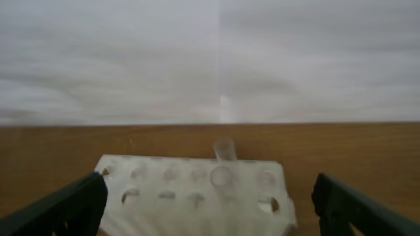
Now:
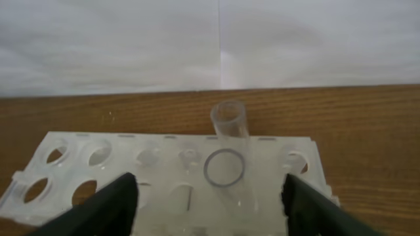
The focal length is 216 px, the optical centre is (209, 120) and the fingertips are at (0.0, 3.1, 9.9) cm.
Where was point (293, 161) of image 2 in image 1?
[266, 177]
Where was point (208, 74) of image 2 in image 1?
[210, 111]
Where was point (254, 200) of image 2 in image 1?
[239, 201]
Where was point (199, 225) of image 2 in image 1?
[205, 217]
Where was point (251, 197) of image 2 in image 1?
[237, 200]
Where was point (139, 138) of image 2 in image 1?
[165, 160]
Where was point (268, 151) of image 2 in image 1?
[250, 170]
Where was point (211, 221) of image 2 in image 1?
[213, 214]
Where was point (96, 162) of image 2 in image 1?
[136, 176]
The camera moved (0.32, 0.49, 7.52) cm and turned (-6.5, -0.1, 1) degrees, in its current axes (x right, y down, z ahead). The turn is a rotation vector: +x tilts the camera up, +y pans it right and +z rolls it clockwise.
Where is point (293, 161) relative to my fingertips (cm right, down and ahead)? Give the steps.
Match in image 1: (266, 177)
Lens distortion: small
Without the rotation = (266, 177) rotated by (6.5, 0.1, -1) degrees = (266, 150)
Disparity in x = 266 - 293 = -27 px
Pixels from centre = 266 - 209 = 57 px
Depth = (focal length × move right - pixels from centre × move ahead) / disparity = (216 × 0.32 - 57 × 7.52) / (-27) = (69.12 - 428.64) / (-27) = -359.52 / (-27) = 13.3 cm
Right of the camera = (x - centre x) × depth / focal length = (293 - 209) × 13.3 / 216 = 5.2 cm
Down from the camera = (y - centre y) × depth / focal length = (161 - 120) × 13.3 / 216 = 2.5 cm
From the fingertips = (right, down, depth) - fingertips = (5.2, 2.5, 13.3) - (0.0, 3.1, 9.9) = (5.2, -0.6, 3.4) cm
Is that point where the fingertips would close? no
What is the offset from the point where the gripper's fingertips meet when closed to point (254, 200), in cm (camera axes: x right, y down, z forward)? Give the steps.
Match in image 1: (239, 201)
Lens distortion: small
Without the rotation = (239, 201) rotated by (6.5, 0.1, -1) degrees = (239, 174)
Disparity in y = 174 - 200 = -26 px
Pixels from centre = 174 - 120 = 54 px
Depth = (focal length × move down - pixels from centre × move ahead) / disparity = (216 × 0.49 - 54 × 7.52) / (-26) = (105.84 - 406.08) / (-26) = -300.24 / (-26) = 11.5 cm
Right of the camera = (x - centre x) × depth / focal length = (254 - 209) × 11.5 / 216 = 2.4 cm
Down from the camera = (y - centre y) × depth / focal length = (200 - 120) × 11.5 / 216 = 4.3 cm
From the fingertips = (right, down, depth) - fingertips = (2.4, 4.3, 11.5) - (0.0, 3.1, 9.9) = (2.4, 1.2, 1.6) cm
Is that point where the fingertips would close? no
